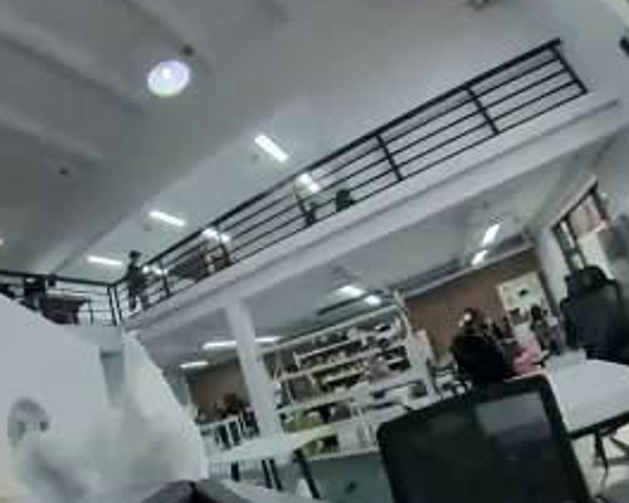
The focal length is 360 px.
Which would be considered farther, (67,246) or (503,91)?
(67,246)

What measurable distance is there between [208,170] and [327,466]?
4.582 meters

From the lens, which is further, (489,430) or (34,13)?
(34,13)

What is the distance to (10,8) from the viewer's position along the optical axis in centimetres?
292.6

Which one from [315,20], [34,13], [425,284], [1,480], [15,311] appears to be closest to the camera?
[1,480]

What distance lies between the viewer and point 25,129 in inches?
165.08

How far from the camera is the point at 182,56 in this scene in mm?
4716

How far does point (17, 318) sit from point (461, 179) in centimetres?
475.8

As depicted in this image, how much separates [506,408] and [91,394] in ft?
11.754

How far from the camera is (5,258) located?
558.8cm

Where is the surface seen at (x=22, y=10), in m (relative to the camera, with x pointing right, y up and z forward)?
(-3.223, 3.162, 3.044)

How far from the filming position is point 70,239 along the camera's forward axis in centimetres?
588.6

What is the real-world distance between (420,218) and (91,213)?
5.416 meters

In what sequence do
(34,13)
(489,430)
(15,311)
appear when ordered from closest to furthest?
(489,430), (15,311), (34,13)

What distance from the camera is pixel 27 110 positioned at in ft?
13.216

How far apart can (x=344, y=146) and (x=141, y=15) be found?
123.33 inches

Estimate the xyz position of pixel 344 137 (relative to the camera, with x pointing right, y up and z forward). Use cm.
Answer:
(41.9, 148.1, 478.8)

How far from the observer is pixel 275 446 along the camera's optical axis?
6.916 ft

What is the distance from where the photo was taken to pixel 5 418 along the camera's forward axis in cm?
199.2

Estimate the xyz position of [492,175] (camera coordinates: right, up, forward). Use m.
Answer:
(1.897, 0.815, 3.897)

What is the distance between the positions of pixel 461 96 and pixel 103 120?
4.986m

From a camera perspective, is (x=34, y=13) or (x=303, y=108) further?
(x=303, y=108)

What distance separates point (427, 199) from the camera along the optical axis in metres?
4.090
